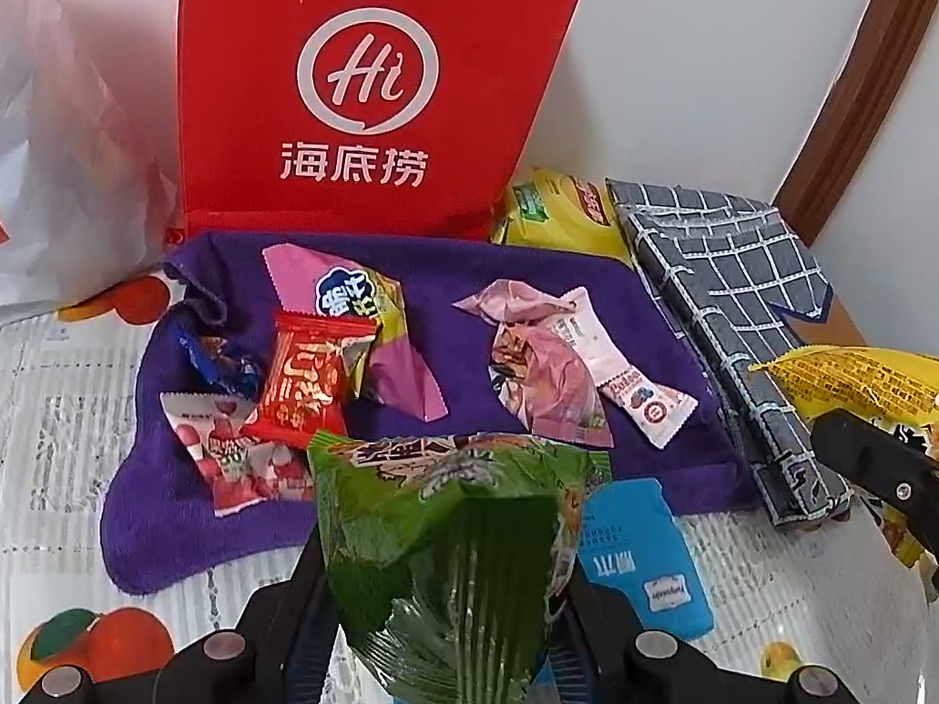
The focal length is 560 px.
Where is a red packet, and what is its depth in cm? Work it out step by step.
Position in the image: (308, 384)
Edges: (293, 448), (328, 318)
Size in the image = sqrt((328 - 293)^2 + (448 - 318)^2) = 135 px
Physical size ≈ 6.7 cm
Depth = focal length * physical size / size in the image = 560 * 6.7 / 135 = 27.8 cm
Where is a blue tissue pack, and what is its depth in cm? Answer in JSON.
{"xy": [640, 566], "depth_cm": 23.1}
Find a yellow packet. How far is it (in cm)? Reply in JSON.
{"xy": [895, 393], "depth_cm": 12.8}
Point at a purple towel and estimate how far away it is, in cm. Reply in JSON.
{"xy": [176, 521], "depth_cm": 22.1}
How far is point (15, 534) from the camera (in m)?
0.222
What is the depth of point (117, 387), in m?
0.295
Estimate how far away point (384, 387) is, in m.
0.312
